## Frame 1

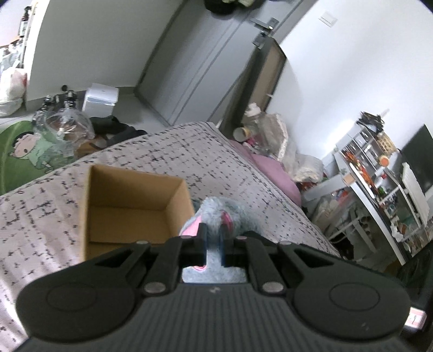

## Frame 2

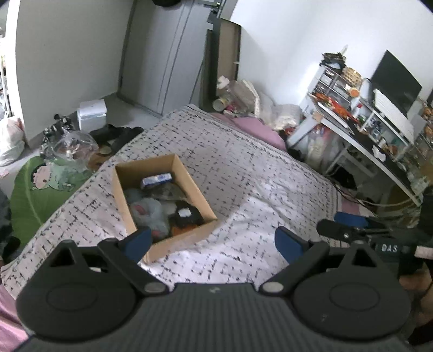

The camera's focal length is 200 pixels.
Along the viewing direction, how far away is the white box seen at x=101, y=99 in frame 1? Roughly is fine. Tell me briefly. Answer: It's roughly 0.99 metres from the lens.
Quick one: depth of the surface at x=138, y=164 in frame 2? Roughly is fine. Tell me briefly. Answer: It's about 0.44 metres away.
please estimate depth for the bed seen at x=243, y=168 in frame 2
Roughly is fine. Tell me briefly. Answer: Roughly 0.67 metres.
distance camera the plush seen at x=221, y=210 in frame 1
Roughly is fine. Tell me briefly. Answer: Approximately 0.16 metres.
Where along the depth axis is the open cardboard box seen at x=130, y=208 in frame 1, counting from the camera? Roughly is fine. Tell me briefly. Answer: I'd estimate 0.34 metres.
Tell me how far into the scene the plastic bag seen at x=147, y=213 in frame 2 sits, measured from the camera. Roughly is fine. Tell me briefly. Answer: 0.39 metres.
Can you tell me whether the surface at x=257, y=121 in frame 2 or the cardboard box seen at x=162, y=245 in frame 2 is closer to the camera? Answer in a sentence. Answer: The cardboard box seen at x=162, y=245 in frame 2 is in front.
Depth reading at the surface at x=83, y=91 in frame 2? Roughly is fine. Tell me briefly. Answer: It's 1.16 metres away.
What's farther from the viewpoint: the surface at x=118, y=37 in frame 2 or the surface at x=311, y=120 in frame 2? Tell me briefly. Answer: The surface at x=118, y=37 in frame 2 is further away.
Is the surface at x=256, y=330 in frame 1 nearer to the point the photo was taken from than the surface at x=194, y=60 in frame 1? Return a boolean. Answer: True
